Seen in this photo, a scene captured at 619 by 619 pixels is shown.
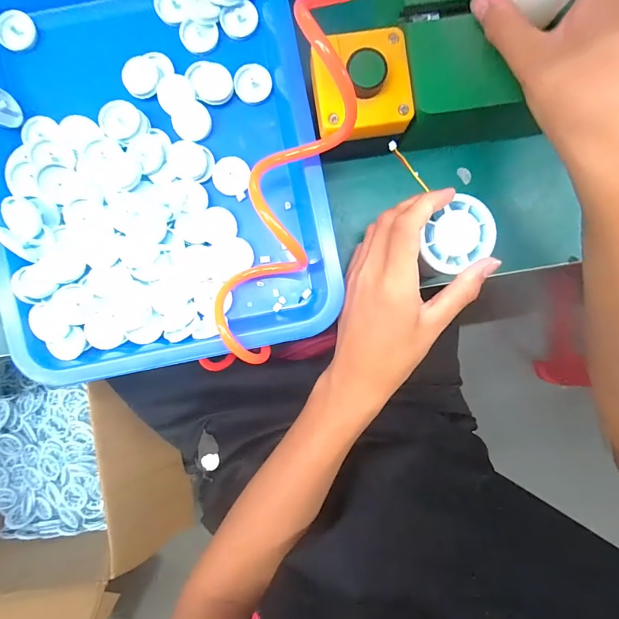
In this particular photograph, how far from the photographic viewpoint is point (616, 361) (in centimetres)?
28.2

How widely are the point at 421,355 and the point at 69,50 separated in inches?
15.90

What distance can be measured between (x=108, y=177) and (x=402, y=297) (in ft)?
0.810

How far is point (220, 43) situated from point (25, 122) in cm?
17.7

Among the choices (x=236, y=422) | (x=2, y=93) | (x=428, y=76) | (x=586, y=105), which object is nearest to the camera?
(x=586, y=105)

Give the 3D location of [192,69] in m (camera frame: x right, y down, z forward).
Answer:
(-0.097, -0.198, 0.313)

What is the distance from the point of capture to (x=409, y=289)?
10.02 inches

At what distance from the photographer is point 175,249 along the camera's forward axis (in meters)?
0.302

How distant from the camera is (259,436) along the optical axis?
48.3 centimetres

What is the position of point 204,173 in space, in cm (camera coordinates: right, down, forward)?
(-8.8, -11.4, 31.5)

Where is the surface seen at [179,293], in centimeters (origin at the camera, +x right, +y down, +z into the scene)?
(-10.5, -1.3, 30.2)

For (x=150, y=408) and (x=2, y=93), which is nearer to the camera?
(x=2, y=93)

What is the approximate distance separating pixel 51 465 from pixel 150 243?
787 mm

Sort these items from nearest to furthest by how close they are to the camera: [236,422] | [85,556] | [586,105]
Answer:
[586,105], [236,422], [85,556]

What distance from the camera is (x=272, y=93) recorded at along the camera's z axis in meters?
0.320

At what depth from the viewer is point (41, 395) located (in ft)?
2.665

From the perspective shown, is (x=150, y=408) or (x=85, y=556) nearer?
(x=150, y=408)

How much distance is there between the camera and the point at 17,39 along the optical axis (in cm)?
31.6

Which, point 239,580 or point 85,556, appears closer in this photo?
point 239,580

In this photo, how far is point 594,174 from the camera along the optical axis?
9.38 inches

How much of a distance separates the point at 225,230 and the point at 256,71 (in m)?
0.135

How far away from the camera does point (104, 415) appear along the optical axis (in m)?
0.635

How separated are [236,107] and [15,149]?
0.184m
